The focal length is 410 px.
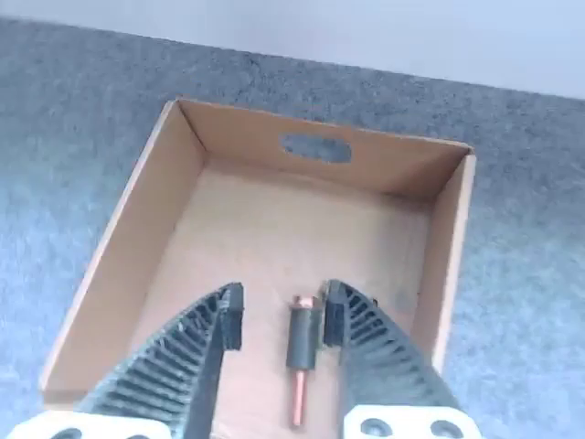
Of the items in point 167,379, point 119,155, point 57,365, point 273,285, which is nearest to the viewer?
point 167,379

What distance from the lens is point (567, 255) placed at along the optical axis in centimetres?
27.1

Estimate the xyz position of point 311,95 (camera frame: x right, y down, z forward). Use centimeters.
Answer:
(1.9, -9.5, 35.0)

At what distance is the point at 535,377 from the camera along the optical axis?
247 mm

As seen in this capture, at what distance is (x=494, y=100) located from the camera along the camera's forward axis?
32.3cm

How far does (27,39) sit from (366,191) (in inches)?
15.21

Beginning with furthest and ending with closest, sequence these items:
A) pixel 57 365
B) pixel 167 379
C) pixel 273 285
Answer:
pixel 273 285
pixel 57 365
pixel 167 379

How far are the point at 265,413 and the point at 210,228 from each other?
0.441ft

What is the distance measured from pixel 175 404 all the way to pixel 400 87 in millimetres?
314

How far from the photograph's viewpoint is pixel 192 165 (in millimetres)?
320

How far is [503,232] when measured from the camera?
11.17 inches

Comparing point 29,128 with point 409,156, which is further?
point 29,128

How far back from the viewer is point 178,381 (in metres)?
0.088

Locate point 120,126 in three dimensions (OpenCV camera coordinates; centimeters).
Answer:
(-14.9, -7.3, 37.0)

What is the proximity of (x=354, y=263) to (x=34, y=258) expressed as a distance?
0.833 ft

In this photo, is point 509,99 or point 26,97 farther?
point 26,97

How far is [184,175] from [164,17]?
0.550 ft

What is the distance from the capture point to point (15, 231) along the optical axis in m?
0.347

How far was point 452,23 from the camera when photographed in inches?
11.71

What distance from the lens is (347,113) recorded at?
33.6cm

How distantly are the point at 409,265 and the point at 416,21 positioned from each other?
0.579 ft

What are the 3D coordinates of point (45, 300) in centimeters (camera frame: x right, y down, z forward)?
(-18.6, 7.0, 32.1)

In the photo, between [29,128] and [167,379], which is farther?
[29,128]
